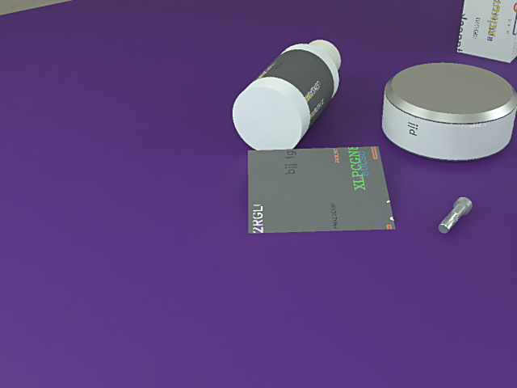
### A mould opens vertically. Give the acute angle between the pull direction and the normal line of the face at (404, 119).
90°.

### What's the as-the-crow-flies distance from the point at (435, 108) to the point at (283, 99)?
94 mm.

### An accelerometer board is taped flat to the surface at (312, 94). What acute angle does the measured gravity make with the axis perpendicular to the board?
64°.

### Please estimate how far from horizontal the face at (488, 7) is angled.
90°.

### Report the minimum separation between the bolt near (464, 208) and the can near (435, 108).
45 mm.

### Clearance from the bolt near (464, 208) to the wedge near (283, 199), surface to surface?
23 mm.

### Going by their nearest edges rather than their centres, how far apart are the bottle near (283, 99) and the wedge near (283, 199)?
8 mm.

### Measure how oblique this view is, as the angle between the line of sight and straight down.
55°.

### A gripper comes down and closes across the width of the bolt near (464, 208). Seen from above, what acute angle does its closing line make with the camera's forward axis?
52°.

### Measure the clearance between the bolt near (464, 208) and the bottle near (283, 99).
104 mm.

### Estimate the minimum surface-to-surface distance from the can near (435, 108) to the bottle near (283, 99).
36 mm.

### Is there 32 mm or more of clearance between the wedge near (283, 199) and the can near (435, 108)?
No.

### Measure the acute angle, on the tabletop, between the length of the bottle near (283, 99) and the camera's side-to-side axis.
66°.

